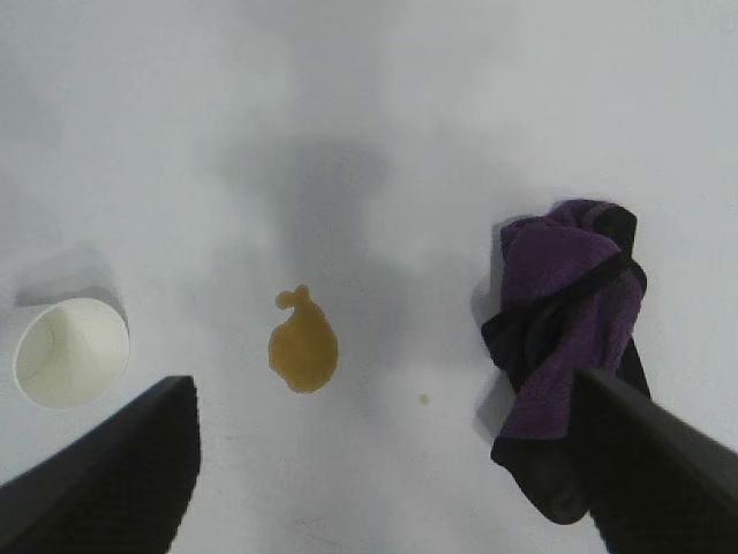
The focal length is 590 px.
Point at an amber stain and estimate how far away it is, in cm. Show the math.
Position in the image: (303, 345)
Endpoints: (303, 285), (303, 391)
Apparent size = 391 − 285 = 106 px
True size ≈ 5.8 cm
Distance = focal length × true size ÷ apparent size = 590 × 5.8 ÷ 106 = 32.3 cm
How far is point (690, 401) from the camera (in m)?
0.258
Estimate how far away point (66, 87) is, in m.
0.407
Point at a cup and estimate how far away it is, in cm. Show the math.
Position in the image: (65, 349)
Endpoints: (64, 300), (64, 407)
Apparent size = 407 − 300 = 107 px
True size ≈ 6.8 cm
Distance = focal length × true size ÷ apparent size = 590 × 6.8 ÷ 107 = 37.5 cm
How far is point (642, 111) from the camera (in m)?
0.276
